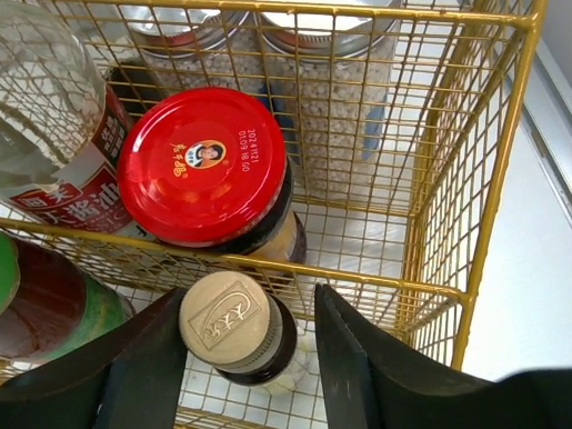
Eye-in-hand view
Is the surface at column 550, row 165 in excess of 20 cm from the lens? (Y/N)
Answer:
Y
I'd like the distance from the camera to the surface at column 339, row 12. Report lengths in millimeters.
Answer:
The depth is 151 mm.
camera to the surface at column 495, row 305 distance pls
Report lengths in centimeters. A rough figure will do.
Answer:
Close to 30 cm.
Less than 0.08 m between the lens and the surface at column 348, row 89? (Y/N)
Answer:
N
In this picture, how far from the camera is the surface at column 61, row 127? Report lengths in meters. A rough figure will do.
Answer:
Its depth is about 0.15 m.
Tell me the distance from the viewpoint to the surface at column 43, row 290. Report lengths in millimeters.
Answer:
About 174 mm from the camera.
